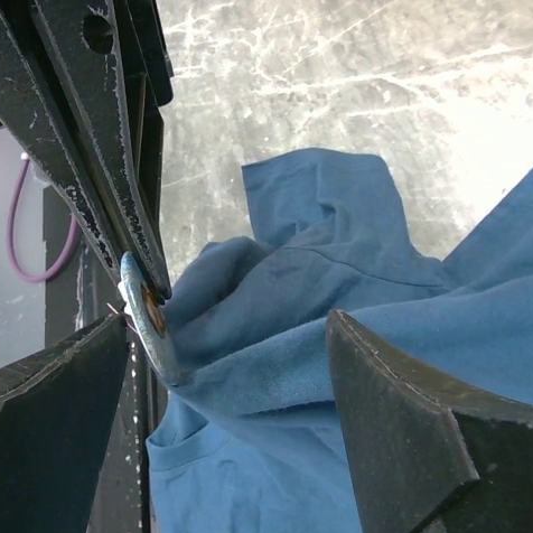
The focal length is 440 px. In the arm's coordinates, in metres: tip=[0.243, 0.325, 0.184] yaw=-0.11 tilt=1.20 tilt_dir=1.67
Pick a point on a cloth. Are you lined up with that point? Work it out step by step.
Cloth: pixel (239, 402)
Spot straight below the gripper: (279, 334)
Error right in the image ≈ -0.015 m
Error up in the image ≈ -0.027 m
Image right, in the arm's axes = (cos(yaw), sin(yaw)) = (cos(-0.11), sin(-0.11)) = (0.994, -0.110)
Image up, in the arm's axes = (-sin(yaw), cos(yaw)) = (0.110, 0.994)
Move = error right · image right + error up · image up = -0.015 · (0.994, -0.110) + (-0.027) · (0.110, 0.994) = (-0.018, -0.025) m
Goal = tip + move = (0.243, 0.325) + (-0.018, -0.025) = (0.225, 0.300) m
Distance to move = √((-0.018)² + (-0.025)²) = 0.031 m
Lined up (within 0.02 m)? 0.031 ≥ 0.02, so no
